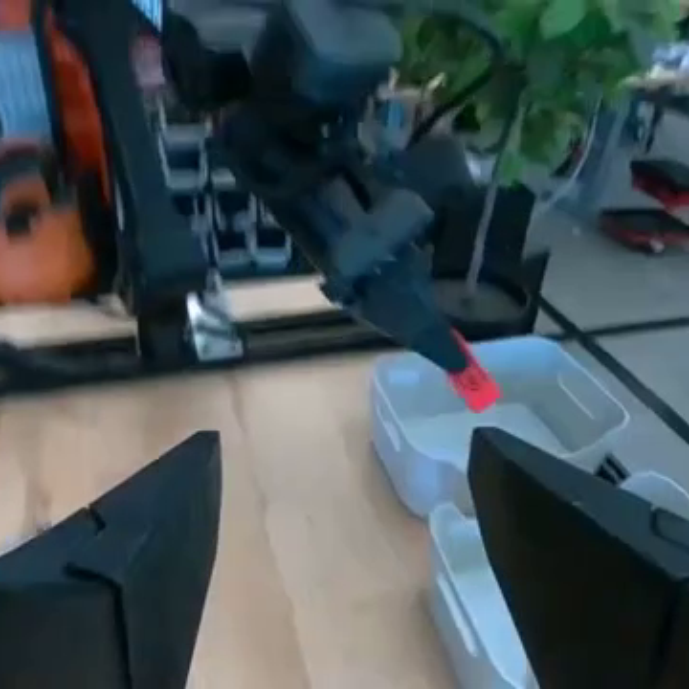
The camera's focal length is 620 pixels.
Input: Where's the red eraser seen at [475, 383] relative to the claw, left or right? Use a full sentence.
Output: The red eraser seen at [475, 383] lies to the gripper's right.
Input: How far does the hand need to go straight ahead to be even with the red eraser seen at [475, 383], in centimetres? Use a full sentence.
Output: The red eraser seen at [475, 383] lies ahead of the gripper tips, along the gripper axis, by 24.5 cm.
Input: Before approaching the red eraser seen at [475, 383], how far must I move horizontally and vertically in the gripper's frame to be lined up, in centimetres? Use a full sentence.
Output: The alignment correction needed for the red eraser seen at [475, 383] in the gripper's frame is 10.4 cm to the right and 9.5 cm down.
